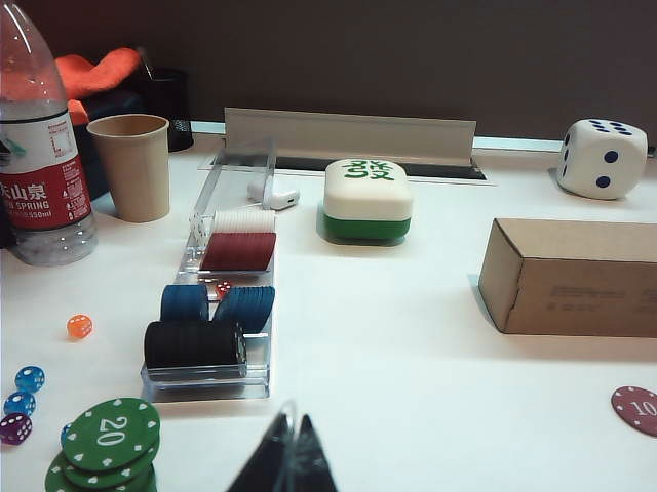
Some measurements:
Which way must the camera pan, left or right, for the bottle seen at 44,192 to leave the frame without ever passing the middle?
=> right
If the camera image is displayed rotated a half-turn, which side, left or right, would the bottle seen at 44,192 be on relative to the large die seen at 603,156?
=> right
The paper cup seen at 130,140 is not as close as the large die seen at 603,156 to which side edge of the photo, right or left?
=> right
